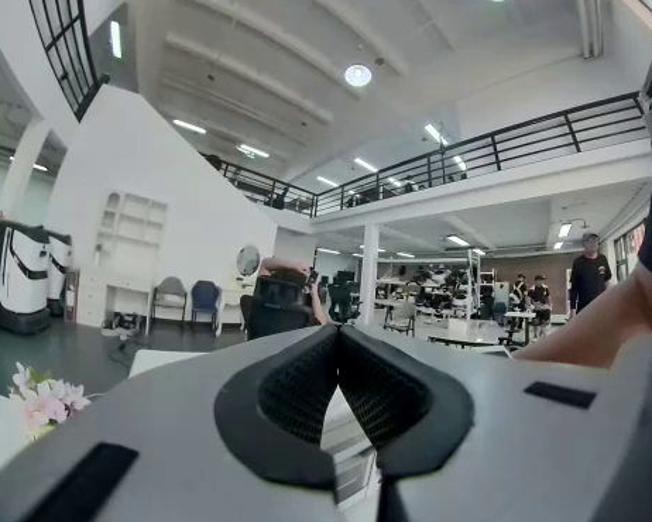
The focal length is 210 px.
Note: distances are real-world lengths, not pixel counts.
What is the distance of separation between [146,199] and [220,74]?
3201mm

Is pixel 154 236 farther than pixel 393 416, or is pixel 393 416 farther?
pixel 154 236

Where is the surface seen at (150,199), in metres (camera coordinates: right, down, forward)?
(-2.600, -0.795, 2.545)

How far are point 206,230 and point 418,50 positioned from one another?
4960mm

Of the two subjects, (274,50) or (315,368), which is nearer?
(315,368)

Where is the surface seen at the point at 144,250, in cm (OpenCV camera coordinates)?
(-260.8, -5.2, 257.0)

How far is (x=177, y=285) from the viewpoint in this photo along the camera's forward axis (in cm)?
293.6

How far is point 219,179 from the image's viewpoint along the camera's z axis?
129.56 inches

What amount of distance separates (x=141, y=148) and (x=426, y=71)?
5136 mm

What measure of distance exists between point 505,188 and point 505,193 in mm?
80

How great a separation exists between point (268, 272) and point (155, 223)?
244.4cm

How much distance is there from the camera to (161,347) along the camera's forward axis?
7.116 ft

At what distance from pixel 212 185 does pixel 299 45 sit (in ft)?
9.87

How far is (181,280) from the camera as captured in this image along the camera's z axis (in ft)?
9.74

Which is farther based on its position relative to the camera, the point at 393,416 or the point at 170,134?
the point at 170,134

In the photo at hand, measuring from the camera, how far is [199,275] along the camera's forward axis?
317.0 cm

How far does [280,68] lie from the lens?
316.6 centimetres

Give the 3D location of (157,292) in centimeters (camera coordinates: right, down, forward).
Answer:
(-246.0, 55.0, 272.0)

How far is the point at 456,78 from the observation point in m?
2.53

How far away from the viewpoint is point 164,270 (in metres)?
2.78

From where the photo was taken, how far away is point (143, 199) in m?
2.49
